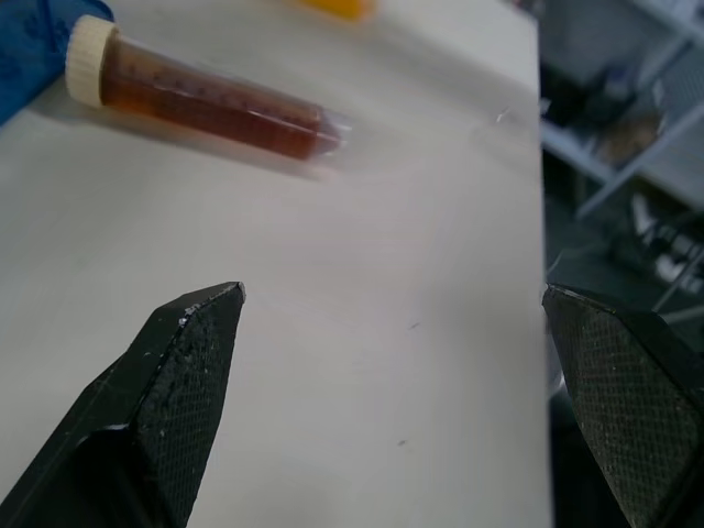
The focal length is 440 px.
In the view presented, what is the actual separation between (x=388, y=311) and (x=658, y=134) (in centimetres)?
132.4

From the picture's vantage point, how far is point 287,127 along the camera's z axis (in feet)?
0.648

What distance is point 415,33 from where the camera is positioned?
0.365 metres

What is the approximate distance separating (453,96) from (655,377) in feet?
0.977

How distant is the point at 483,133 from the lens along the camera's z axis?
0.308 meters

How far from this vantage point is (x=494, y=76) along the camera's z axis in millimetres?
375

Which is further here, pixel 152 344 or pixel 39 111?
pixel 39 111

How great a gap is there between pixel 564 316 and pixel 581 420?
2.1 centimetres

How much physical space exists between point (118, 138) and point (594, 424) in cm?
20.0

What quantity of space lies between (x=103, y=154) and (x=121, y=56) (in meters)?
0.040

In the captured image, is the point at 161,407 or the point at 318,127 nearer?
the point at 161,407

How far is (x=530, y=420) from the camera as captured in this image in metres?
0.186

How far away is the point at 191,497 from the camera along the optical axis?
71mm

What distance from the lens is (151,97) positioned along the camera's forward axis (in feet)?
0.586

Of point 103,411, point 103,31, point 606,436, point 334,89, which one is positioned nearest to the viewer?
point 103,411

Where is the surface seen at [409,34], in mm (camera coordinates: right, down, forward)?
(48, -192, 359)

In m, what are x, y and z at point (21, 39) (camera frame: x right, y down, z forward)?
(-0.129, -0.088, 0.168)

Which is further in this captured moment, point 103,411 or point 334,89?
point 334,89

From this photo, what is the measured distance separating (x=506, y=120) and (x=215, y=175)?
0.238 metres

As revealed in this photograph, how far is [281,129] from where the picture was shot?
7.75 inches

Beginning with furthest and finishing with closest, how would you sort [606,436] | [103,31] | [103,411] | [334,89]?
[334,89]
[103,31]
[606,436]
[103,411]

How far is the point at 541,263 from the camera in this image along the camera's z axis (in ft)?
0.816

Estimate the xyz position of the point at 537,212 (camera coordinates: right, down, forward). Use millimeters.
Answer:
(118, -33, 277)
